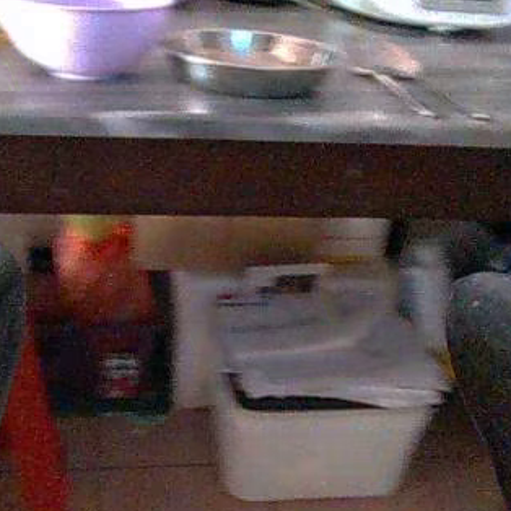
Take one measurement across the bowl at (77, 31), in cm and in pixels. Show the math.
Real span ≈ 13.1 cm
Opposite edges: (5, 31), (165, 31)
Span in pixels = 165 - 5 = 160 px
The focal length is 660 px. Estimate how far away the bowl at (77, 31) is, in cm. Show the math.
Distance from the camera = focal length * real span / span in pixels = 660 * 13.1 / 160 = 54.0 cm
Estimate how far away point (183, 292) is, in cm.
108.4
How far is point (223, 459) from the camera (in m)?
1.08
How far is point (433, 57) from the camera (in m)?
0.76
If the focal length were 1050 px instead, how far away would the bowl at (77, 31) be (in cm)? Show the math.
Distance from the camera = focal length * real span / span in pixels = 1050 * 13.1 / 160 = 86.0 cm
